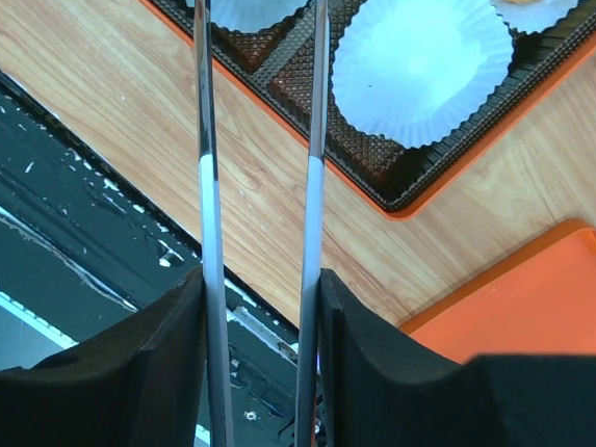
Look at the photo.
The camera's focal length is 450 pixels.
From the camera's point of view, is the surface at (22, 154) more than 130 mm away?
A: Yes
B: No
A
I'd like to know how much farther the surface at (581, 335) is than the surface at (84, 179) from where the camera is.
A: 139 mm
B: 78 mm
B
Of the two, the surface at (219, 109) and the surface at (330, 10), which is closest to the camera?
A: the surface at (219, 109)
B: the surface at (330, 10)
B
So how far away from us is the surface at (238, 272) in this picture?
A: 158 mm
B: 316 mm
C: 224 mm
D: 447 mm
B
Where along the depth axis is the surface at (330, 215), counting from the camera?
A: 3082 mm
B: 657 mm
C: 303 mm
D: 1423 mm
C
